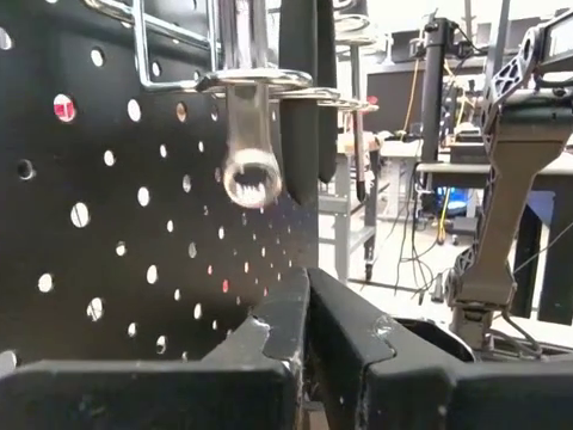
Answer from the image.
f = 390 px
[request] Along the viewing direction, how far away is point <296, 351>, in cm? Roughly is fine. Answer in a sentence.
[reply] Point <296, 351> has a depth from the camera of 6 cm.
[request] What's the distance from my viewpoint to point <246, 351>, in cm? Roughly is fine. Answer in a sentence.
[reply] Point <246, 351> lies at roughly 6 cm from the camera.
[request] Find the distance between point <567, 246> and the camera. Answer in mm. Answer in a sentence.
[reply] Point <567, 246> has a depth from the camera of 1069 mm.
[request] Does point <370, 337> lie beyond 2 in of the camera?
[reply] Yep
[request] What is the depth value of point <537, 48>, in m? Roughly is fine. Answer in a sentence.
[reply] The camera is separated from point <537, 48> by 0.32 m.
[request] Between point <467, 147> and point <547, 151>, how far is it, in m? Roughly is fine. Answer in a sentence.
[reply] As the crow flies, point <547, 151> to point <467, 147> is 0.76 m.
